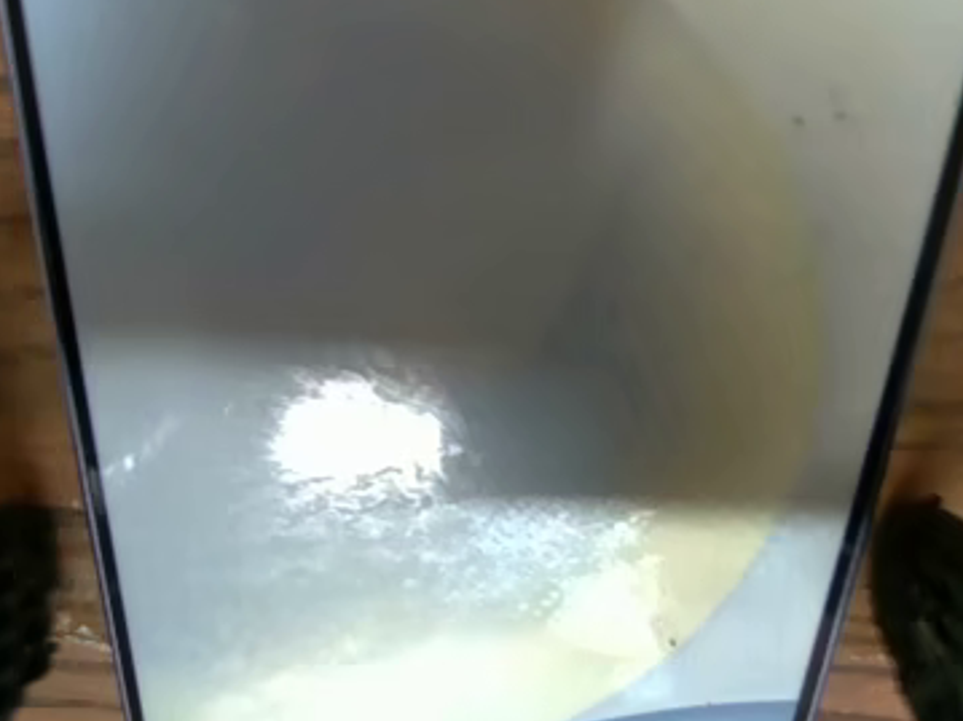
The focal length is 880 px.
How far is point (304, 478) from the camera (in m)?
0.089
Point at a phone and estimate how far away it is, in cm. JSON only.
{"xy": [505, 44], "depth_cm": 7.1}
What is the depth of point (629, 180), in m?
0.076
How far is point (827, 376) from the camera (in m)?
0.085
